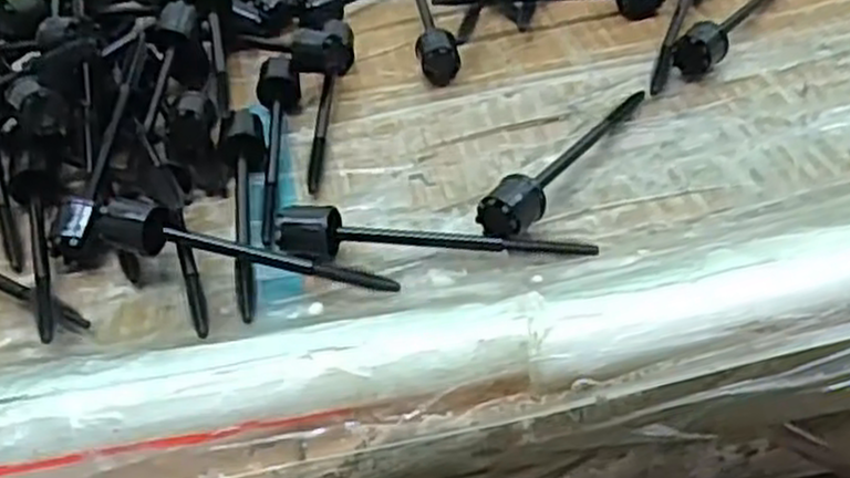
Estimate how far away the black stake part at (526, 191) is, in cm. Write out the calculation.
Edge pixels: (493, 236), (640, 90)
True size ≈ 6.3 cm
Apparent size = √((640 - 493)² + (236 - 90)²) = 207 px
Focal length ≈ 880 px
Depth = focal length · true size / apparent size = 880 · 6.3 / 207 = 26.8 cm
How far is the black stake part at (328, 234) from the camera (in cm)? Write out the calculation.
Edge pixels: (277, 224), (595, 255)
True size ≈ 8.8 cm
Apparent size = √((595 - 277)² + (255 - 224)²) = 320 px
Depth = focal length · true size / apparent size = 880 · 8.8 / 320 = 24.2 cm
